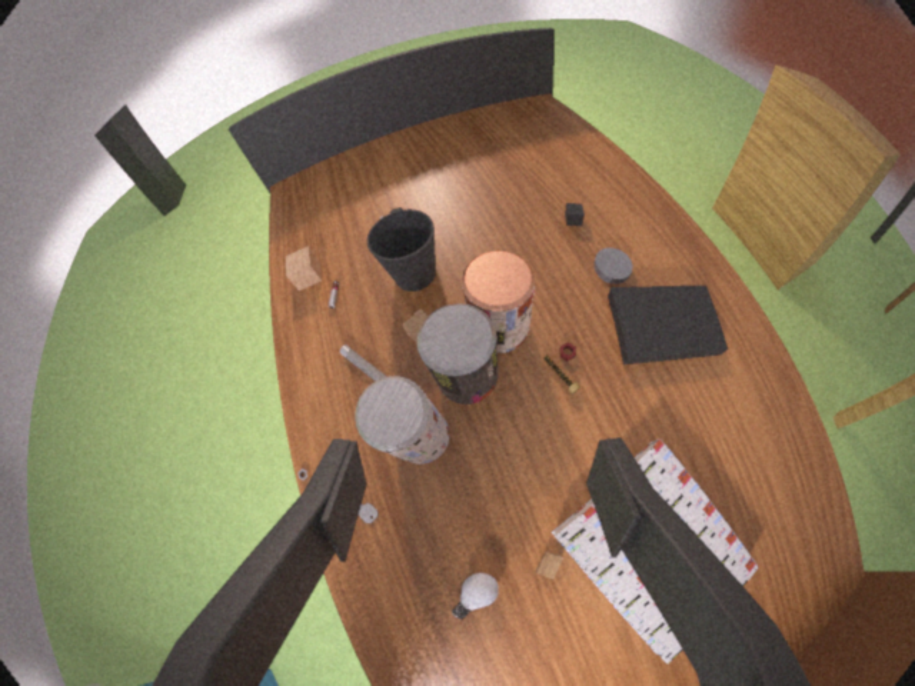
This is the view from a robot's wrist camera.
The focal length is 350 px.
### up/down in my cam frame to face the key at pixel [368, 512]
Down

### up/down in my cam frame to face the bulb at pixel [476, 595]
Down

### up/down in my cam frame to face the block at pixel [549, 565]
Down

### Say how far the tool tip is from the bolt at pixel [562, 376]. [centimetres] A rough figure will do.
29 centimeters

